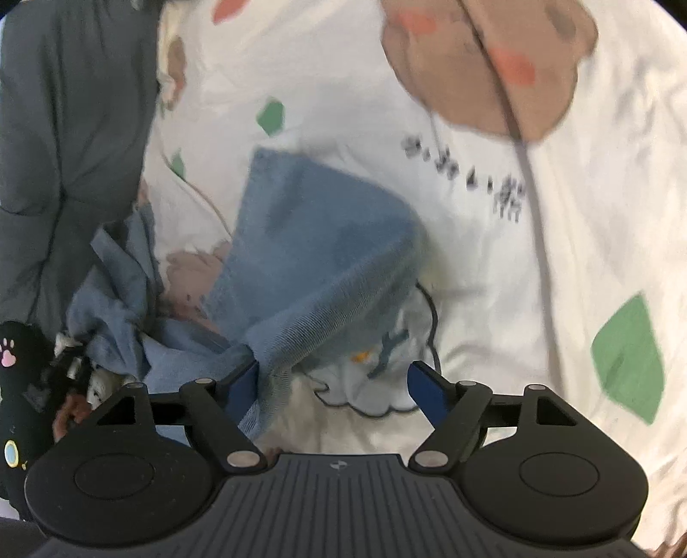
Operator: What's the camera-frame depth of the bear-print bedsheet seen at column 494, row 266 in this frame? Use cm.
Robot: That's 19.0 cm.
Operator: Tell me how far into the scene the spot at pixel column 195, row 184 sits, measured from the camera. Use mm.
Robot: 397 mm.
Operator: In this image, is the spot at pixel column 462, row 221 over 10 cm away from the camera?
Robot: Yes
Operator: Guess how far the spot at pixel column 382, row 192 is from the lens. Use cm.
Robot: Somewhere near 23.4 cm.
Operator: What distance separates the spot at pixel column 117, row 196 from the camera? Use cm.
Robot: About 56.9 cm.
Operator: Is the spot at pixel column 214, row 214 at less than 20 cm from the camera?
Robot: No
